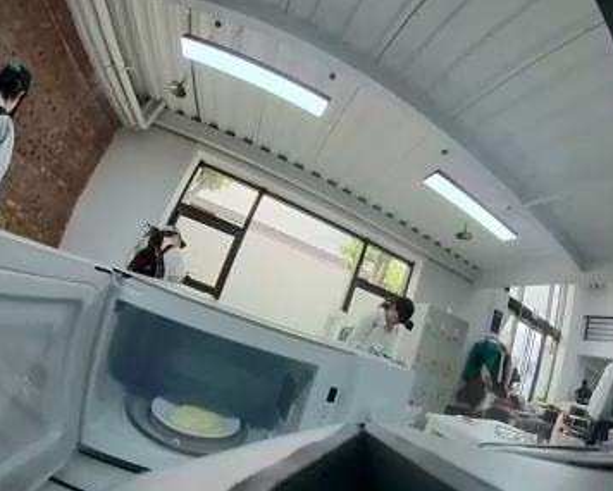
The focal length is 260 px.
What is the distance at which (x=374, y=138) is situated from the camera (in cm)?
230.3

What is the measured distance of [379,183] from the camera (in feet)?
9.544

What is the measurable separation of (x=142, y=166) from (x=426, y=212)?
342.9 cm

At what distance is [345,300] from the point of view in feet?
11.044

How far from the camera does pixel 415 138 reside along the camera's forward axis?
208.7 centimetres

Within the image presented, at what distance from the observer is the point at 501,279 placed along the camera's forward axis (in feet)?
10.621

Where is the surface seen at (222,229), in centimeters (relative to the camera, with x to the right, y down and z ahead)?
(-100.1, -19.9, 317.3)

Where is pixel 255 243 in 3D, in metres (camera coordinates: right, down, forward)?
(-0.623, -0.028, 3.250)

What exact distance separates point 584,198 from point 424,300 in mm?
2424

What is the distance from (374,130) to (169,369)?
2318mm

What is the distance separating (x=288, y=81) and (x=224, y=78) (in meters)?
1.003

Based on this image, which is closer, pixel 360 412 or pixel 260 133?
pixel 360 412

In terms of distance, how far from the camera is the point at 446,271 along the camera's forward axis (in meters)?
3.658

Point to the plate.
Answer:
(200, 421)

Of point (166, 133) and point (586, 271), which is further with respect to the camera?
point (166, 133)

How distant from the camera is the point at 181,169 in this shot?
302.9 centimetres

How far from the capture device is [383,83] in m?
1.567

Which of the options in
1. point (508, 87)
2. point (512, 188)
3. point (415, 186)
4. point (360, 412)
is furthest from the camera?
point (415, 186)
